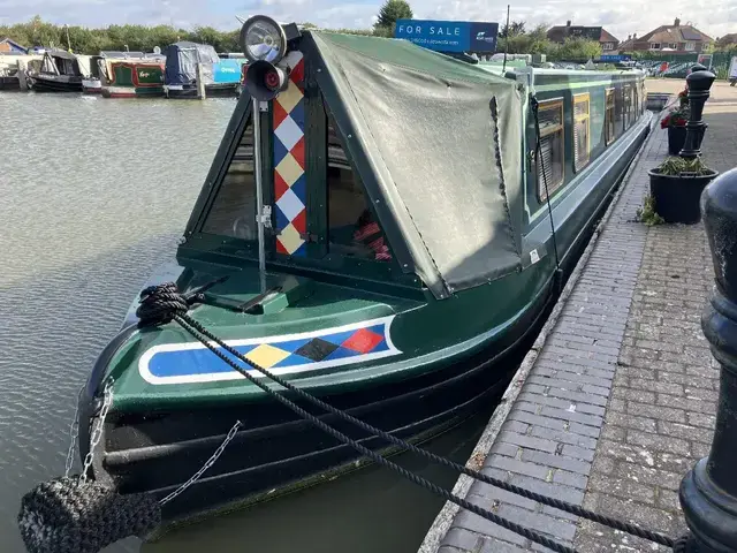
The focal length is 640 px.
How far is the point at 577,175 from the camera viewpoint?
7426 mm

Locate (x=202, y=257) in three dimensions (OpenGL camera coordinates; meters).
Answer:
(-1.25, 0.14, -4.82)

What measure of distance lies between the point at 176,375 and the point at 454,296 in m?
1.74

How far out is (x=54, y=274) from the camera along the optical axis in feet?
26.1

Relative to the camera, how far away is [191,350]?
3426 millimetres

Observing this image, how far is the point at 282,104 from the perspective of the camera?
420cm

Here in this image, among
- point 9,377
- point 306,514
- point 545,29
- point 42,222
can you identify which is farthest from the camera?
point 545,29

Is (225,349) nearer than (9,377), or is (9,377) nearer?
(225,349)

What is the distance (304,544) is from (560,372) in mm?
1918

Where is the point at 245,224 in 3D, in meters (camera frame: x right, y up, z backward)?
(-0.89, 0.38, -4.68)

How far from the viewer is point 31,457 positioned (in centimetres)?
461

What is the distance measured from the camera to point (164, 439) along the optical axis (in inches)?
127

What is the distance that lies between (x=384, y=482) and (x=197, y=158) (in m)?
13.0

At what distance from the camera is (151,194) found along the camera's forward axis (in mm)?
11969

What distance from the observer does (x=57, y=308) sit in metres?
6.98

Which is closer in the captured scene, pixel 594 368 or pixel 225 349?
pixel 225 349

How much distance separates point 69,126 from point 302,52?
20892mm

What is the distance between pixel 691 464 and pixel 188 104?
1306 inches

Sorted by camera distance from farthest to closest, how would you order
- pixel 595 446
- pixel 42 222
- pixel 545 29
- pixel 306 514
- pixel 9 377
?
pixel 545 29 → pixel 42 222 → pixel 9 377 → pixel 306 514 → pixel 595 446

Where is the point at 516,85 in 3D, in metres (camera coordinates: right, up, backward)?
(1.16, 1.49, -5.03)

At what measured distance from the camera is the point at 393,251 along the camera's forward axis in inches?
154

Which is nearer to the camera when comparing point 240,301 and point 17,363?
point 240,301

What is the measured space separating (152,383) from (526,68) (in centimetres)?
406
